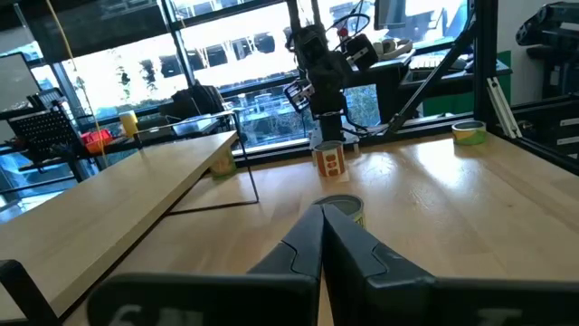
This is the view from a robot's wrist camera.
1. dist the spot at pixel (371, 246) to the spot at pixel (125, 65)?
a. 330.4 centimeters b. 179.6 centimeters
a. 330.4 centimeters
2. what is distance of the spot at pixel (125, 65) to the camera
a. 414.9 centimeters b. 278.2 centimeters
b. 278.2 centimeters
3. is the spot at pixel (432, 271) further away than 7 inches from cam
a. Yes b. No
a. Yes
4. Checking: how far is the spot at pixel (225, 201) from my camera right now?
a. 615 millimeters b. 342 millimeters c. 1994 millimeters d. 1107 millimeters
a. 615 millimeters
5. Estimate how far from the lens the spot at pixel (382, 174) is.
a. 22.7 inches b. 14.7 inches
a. 22.7 inches
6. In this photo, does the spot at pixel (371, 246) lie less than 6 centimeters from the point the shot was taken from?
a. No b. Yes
a. No
